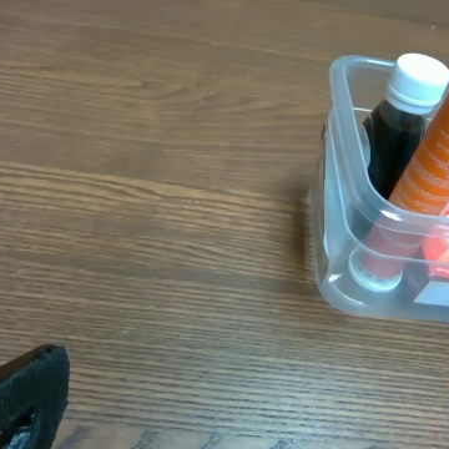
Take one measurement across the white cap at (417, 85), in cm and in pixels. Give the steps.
True span ≈ 3.3 cm
Edges: (407, 112), (428, 56)
Span in the image = √((428 − 407)² + (112 − 56)²) = 60 px
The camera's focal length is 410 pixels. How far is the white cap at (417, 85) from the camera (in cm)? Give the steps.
Distance = focal length × true span / span in the image = 410 × 3.3 / 60 = 22.6 cm
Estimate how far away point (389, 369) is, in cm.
22.8
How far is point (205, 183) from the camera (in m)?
0.295
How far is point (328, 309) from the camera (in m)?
0.246
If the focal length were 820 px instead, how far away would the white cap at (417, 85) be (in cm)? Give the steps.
Distance = focal length × true span / span in the image = 820 × 3.3 / 60 = 45.1 cm
